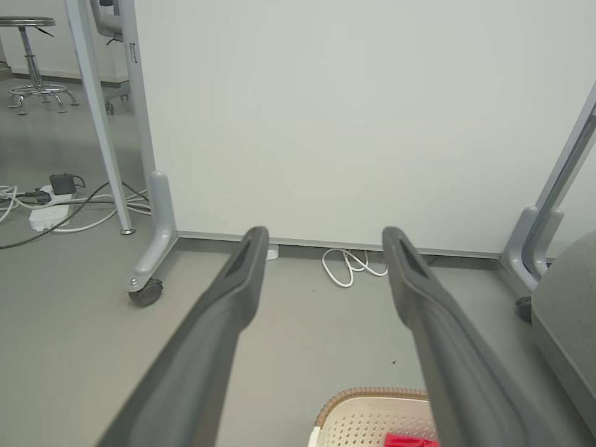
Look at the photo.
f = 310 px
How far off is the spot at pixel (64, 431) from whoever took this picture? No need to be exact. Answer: 50cm, roughly.
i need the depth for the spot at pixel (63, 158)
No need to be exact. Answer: Roughly 140cm.
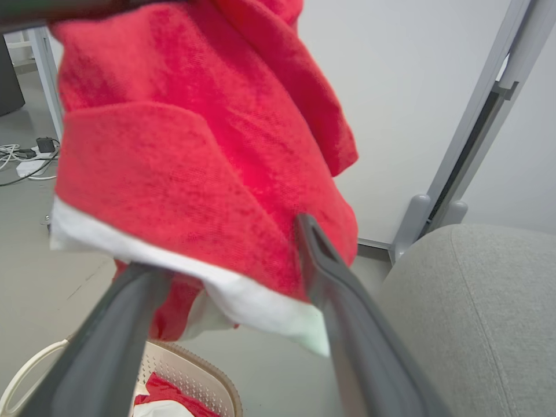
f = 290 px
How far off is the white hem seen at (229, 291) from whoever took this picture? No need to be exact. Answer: 9cm, roughly.
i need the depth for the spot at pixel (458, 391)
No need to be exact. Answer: Roughly 27cm.
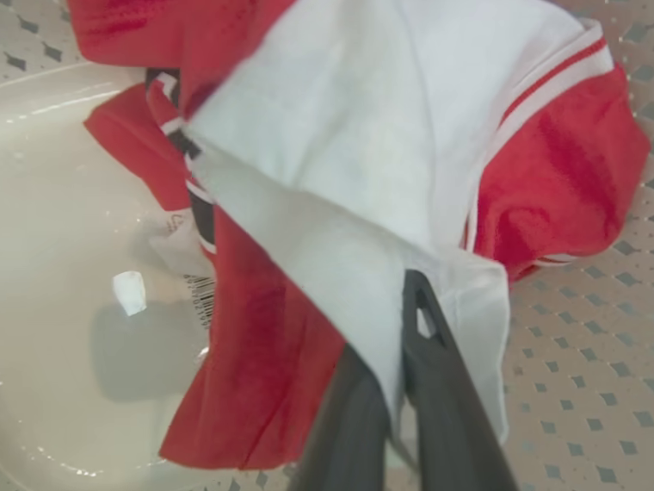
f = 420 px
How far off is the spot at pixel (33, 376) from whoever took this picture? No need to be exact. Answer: 20cm, roughly.
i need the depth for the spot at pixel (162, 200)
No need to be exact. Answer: Roughly 18cm.
